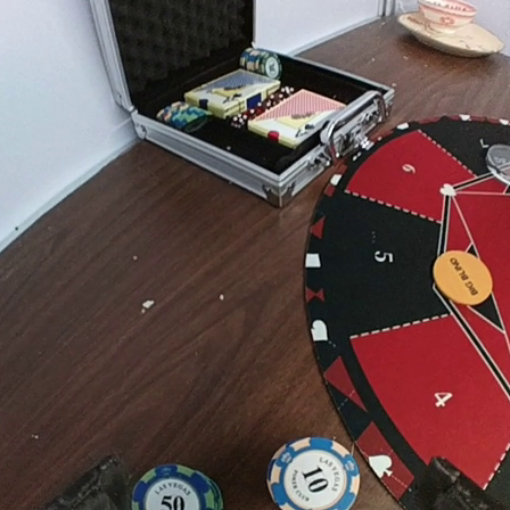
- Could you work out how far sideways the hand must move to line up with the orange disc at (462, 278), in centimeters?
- 14 centimeters to the right, more or less.
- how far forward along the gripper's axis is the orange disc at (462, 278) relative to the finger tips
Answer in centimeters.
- The orange disc at (462, 278) is 18 centimeters ahead.
